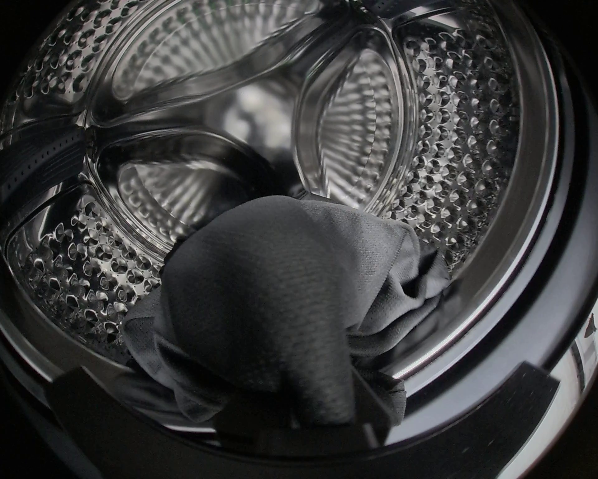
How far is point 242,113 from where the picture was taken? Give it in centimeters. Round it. About 14 centimeters from the camera.
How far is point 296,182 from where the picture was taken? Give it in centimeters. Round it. About 19 centimeters from the camera.
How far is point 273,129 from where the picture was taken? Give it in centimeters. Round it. About 15 centimeters from the camera.
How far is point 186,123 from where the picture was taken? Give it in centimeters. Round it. About 13 centimeters from the camera.
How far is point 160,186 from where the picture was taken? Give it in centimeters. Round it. About 16 centimeters from the camera.
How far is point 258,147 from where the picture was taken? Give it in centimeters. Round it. About 16 centimeters from the camera.
